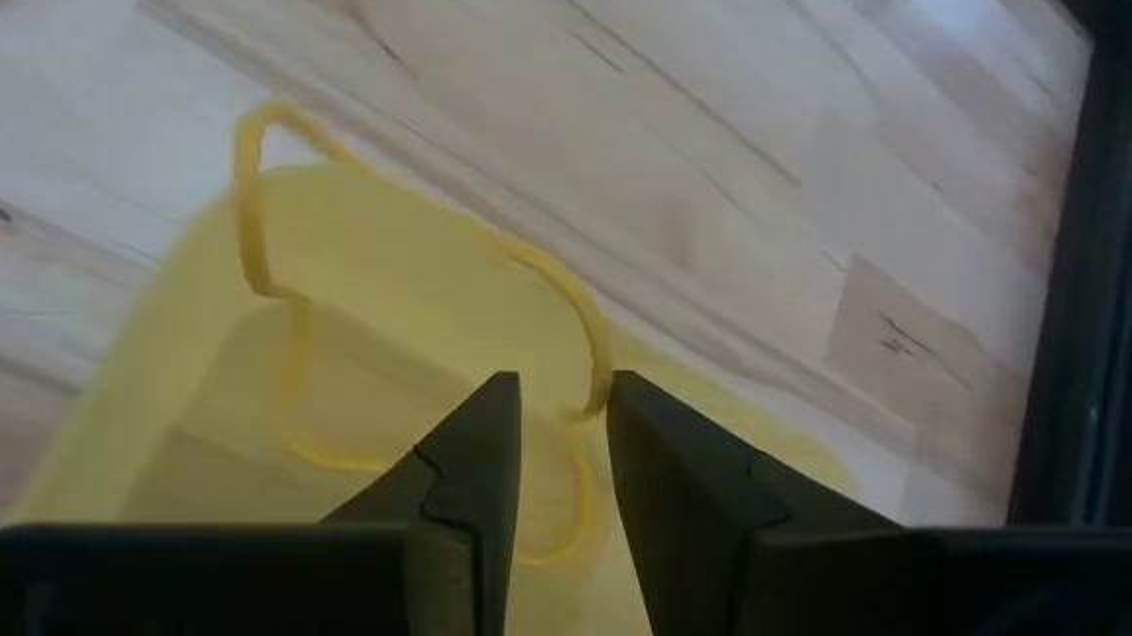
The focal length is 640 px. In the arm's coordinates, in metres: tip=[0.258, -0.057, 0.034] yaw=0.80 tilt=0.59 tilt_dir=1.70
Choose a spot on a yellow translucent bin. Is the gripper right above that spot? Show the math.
Yellow translucent bin: pixel (434, 314)
Spot straight below the gripper: (460, 378)
Gap right in the picture ~ -0.007 m
Gap up in the picture ~ 0.016 m
Picture right, in the arm's axes = (cos(yaw), sin(yaw)) = (cos(0.80), sin(0.80)) = (0.697, 0.717)
Picture up, in the arm's axes = (-sin(yaw), cos(yaw)) = (-0.717, 0.697)
Move = gap right * picture right + gap up * picture up = -0.007 * (0.697, 0.717) + 0.016 * (-0.717, 0.697) = (-0.016, 0.006) m
Target = tip + move = (0.258, -0.057) + (-0.016, 0.006) = (0.242, -0.051) m
Distance to move = sqrt((-0.016)**2 + 0.006**2) = 0.017 m
Lined up (within 0.02 m)? 0.017 < 0.02, so yes
